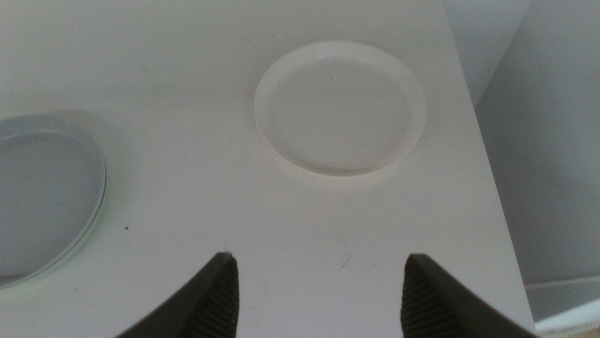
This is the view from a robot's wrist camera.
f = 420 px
### Tell me if the tool tip is pointed at the shallow round white bowl near 339,107 with no more than 3 centimeters of miss.
no

### Sideways adjustment for the grey-blue bowl near 42,203? Report lengths in centimetres. Digits only. Count right as positive.
-26.5

### How far must I push the gripper forward so the fingertips line up with the shallow round white bowl near 339,107? Report lengths in centimetres. Digits only.
37.1

### How much more must the gripper move forward for its fingers to be level with the grey-blue bowl near 42,203? Report lengths in centimetres. Digits only.
28.6

